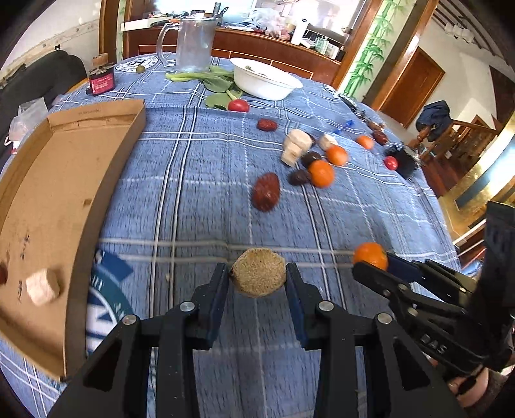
If someone wrongly assumed the beige chunk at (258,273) and the dark red fruit at (267,125) were equally far from the camera, would they underestimate or overestimate how big the dark red fruit at (267,125) is compared with the beige chunk? Underestimate
Suppose you tipped the photo onto its side so its top edge faced right. Which of the dark red fruit at (267,125) or the beige chunk would sit nearer the left edge? The beige chunk
If both were the same real size, which would look bigger in the photo: the dark red fruit at (267,125) or the beige chunk? The beige chunk
Cutting away the image from the bottom up, is the beige chunk gone before the dark red fruit at (267,125)? Yes
